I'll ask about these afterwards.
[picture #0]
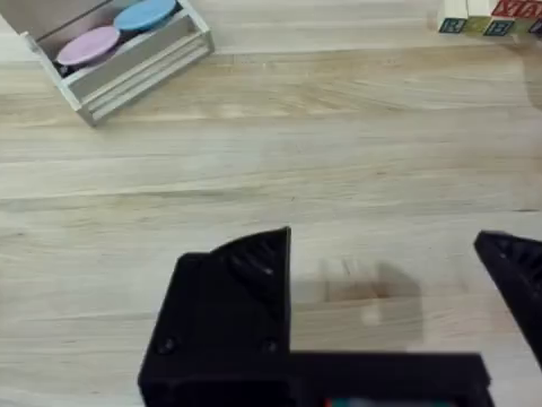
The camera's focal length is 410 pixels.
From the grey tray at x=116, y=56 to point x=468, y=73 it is 446mm.
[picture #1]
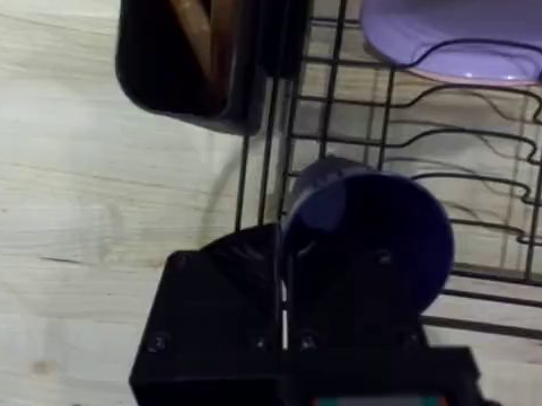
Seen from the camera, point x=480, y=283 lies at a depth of 300mm.
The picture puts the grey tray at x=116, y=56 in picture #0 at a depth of 508mm.
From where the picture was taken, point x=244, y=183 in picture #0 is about 499mm away.
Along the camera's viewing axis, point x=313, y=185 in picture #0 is 494mm out.
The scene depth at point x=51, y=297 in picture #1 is 320mm.
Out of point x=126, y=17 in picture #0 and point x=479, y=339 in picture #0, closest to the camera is point x=479, y=339 in picture #0.
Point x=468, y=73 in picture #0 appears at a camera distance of 530mm.
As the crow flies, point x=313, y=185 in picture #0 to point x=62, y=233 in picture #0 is 298mm.
